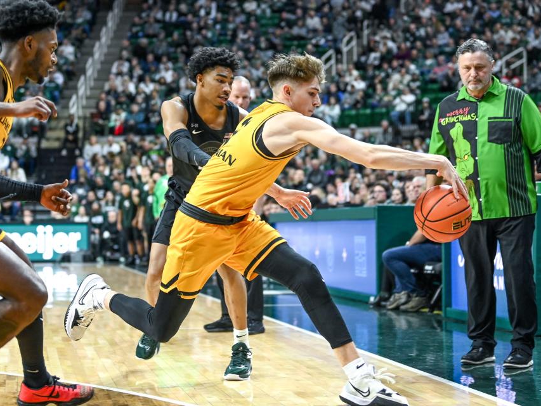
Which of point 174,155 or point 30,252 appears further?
point 30,252

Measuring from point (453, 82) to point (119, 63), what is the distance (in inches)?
414

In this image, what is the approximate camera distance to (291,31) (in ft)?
78.9

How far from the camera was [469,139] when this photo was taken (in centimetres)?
497

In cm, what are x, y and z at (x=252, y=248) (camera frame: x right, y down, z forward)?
(-10, 25, 403)

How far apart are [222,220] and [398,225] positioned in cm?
505

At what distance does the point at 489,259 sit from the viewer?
492 centimetres

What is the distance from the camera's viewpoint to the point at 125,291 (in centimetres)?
993

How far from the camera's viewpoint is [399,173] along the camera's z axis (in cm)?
1368

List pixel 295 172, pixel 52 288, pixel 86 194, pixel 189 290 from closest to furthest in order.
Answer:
1. pixel 189 290
2. pixel 52 288
3. pixel 295 172
4. pixel 86 194

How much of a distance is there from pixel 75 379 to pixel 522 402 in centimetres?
257

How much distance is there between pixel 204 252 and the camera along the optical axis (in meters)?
3.89

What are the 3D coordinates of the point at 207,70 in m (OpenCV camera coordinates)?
(-0.42, -0.88, 4.97)

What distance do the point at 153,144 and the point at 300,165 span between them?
4.70 metres

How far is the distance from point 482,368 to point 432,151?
58.3 inches

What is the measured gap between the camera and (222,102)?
500 cm

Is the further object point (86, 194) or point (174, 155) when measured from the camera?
point (86, 194)

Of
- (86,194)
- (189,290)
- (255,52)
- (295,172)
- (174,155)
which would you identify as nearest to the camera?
(189,290)

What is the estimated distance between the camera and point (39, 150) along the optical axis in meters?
19.8

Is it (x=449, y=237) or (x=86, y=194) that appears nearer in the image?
(x=449, y=237)

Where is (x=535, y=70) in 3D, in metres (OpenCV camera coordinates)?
(6.50, -3.24, 18.25)

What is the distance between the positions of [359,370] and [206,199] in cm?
116

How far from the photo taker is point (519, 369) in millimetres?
4680
